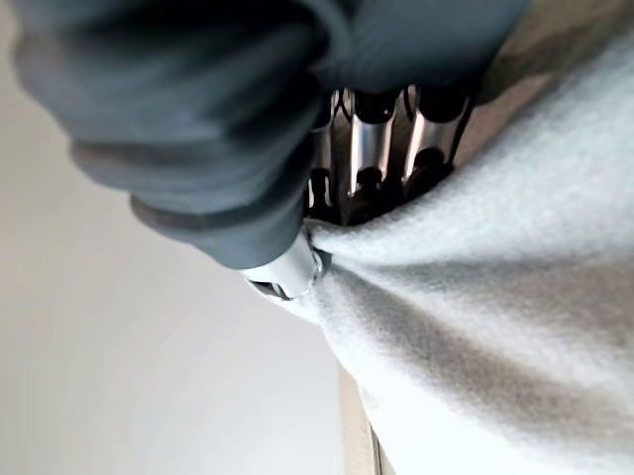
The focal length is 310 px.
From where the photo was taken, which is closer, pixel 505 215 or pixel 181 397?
pixel 505 215

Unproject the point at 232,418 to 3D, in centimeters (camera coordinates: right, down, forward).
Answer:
(-17.1, 41.1, 79.4)

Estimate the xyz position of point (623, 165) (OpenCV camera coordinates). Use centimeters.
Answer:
(7.6, -2.1, 7.2)

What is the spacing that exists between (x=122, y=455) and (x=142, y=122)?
91.9 centimetres

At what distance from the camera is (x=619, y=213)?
7.8 centimetres

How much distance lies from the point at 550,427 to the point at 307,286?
0.079 meters

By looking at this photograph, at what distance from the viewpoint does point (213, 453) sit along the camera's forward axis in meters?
0.788

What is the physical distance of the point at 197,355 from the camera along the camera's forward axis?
0.760 meters

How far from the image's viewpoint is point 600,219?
81 mm

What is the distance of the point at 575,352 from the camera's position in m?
0.086

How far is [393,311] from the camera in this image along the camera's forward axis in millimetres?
90

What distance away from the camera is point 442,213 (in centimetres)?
9.0

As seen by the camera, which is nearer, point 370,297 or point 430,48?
point 430,48

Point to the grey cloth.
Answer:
[495,296]

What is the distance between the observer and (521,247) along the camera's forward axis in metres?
0.091

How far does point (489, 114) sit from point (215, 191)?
8.0 centimetres

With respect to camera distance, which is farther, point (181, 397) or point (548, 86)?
point (181, 397)

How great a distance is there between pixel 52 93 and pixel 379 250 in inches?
2.99
